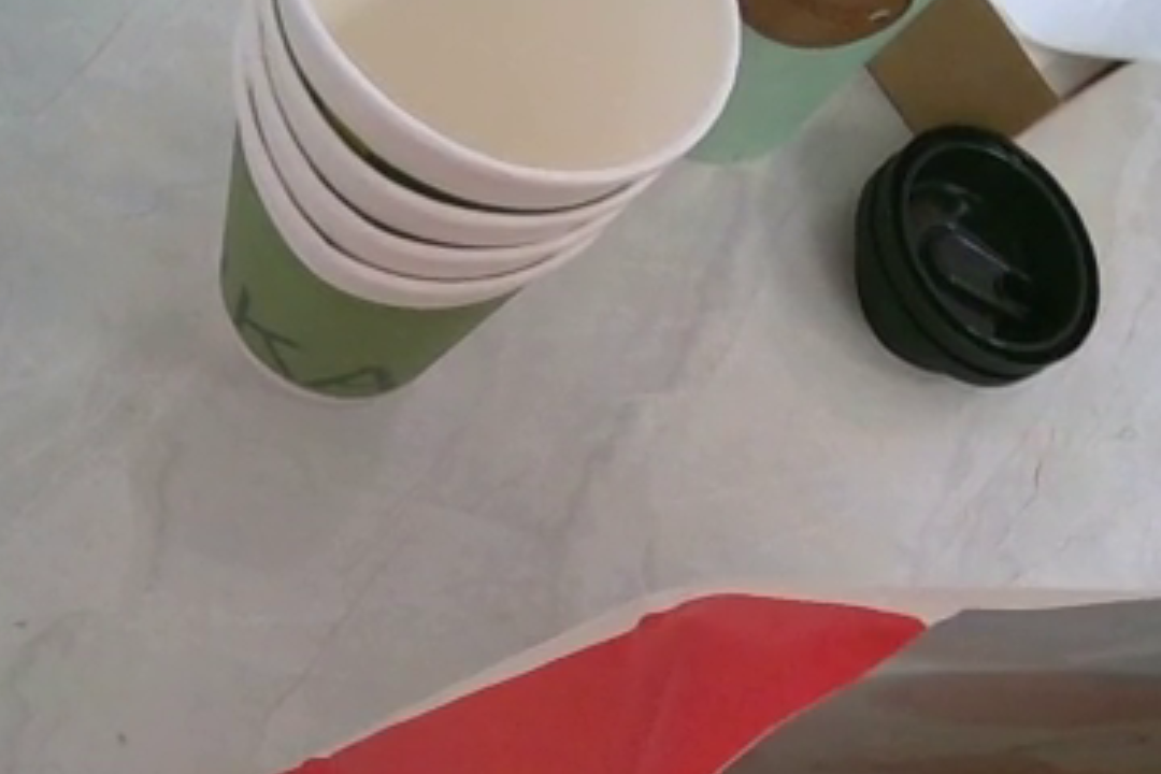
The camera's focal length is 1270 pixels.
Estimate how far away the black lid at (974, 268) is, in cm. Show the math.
Physical span ≈ 8.4 cm
Endpoints: (899, 156), (1040, 368)
Span in pixels = sqrt((1040 - 899)^2 + (368 - 156)^2) = 255 px
Distance from the camera = focal length * physical span / span in pixels = 1270 * 8.4 / 255 = 41.8 cm
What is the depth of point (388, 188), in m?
0.224
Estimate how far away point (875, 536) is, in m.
0.418
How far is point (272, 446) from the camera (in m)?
0.346
